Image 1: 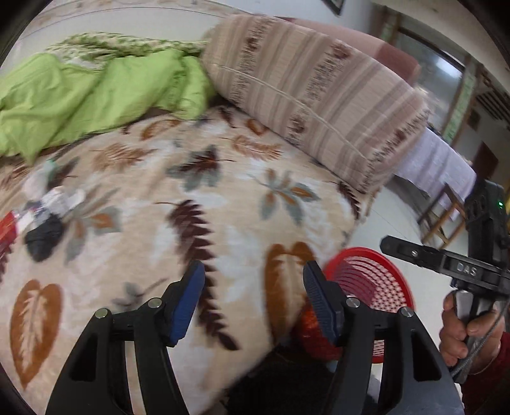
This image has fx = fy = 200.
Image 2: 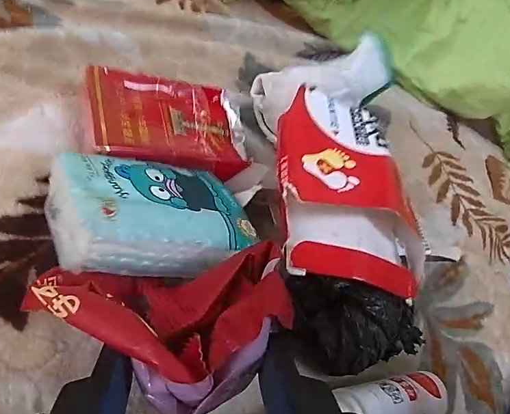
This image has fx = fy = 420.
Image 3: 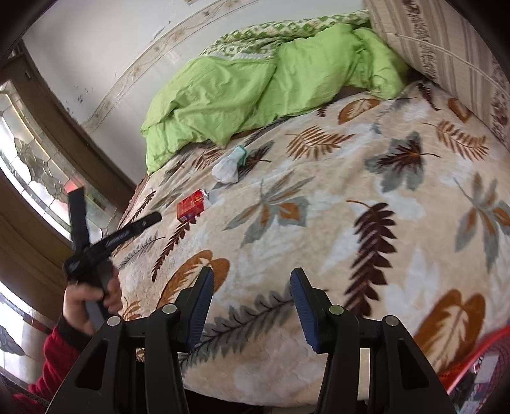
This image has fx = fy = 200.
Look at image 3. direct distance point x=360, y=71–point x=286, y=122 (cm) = 33.3
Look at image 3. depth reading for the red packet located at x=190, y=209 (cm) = 42.7
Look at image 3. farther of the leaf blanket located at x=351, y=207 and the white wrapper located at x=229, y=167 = white wrapper
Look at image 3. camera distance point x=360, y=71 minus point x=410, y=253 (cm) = 25.2
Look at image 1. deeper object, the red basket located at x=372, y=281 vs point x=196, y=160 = point x=196, y=160
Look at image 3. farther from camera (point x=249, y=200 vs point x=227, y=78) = point x=227, y=78
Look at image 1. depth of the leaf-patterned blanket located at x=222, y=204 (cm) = 32.0
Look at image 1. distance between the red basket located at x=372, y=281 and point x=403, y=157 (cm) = 29.9
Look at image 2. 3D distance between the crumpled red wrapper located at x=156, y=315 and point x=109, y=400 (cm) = 2.8
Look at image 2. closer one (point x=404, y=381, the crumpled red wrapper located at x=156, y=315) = crumpled red wrapper located at x=156, y=315
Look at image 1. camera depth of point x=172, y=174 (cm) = 35.2
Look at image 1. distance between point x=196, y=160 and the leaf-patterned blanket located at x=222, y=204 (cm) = 14.7
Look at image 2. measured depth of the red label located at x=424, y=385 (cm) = 16.1
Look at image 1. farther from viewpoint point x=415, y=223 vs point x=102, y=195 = point x=415, y=223
